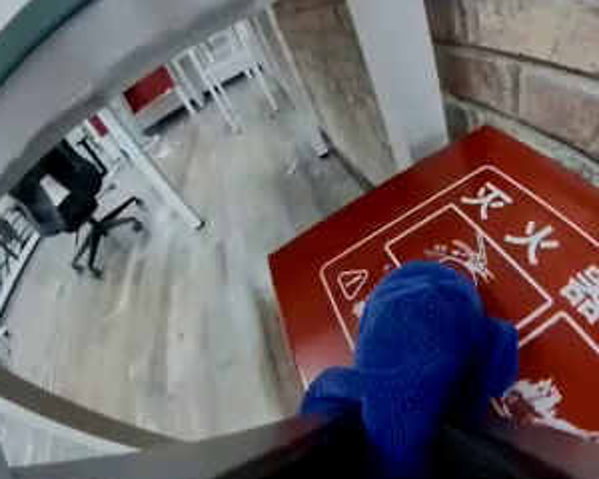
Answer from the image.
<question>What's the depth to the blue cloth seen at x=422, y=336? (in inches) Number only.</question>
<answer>3.5</answer>
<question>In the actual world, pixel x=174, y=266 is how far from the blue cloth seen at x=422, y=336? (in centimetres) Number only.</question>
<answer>155.2</answer>
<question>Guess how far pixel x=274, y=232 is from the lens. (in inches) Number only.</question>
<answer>49.6</answer>
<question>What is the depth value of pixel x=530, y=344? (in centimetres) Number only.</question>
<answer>9.2</answer>
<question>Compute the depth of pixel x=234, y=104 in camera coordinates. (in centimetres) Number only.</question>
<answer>319.4</answer>
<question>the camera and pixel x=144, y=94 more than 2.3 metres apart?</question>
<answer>Yes</answer>
